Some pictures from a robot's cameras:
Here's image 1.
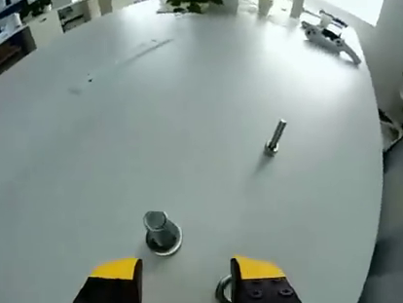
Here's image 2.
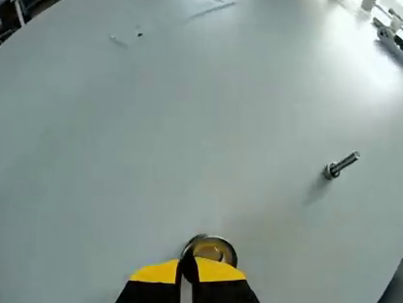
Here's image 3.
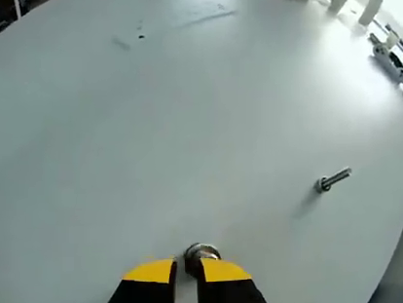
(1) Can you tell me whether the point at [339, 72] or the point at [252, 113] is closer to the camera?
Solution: The point at [252, 113]
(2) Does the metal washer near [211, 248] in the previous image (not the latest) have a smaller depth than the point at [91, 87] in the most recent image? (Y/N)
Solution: Y
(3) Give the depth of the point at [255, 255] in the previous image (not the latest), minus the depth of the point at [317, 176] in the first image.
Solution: -6.9 cm
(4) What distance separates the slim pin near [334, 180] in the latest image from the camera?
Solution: About 20.4 cm
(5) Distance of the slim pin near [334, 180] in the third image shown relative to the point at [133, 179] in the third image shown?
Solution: About 23.2 cm
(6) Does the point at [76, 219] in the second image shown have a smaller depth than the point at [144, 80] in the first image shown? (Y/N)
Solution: Y
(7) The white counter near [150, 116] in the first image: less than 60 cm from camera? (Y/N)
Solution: Y
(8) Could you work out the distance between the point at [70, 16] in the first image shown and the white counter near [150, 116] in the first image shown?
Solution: About 428.3 cm
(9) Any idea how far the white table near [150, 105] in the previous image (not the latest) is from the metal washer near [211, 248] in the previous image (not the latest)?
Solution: About 19.7 cm
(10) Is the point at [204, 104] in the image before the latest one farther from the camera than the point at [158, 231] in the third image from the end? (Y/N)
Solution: Y
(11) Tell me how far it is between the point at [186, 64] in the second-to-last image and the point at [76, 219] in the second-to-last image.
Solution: About 25.8 cm
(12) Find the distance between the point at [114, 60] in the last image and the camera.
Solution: About 29.7 cm
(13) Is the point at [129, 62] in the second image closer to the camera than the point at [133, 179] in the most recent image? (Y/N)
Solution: N
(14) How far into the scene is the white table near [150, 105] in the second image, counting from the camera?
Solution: About 25.7 cm
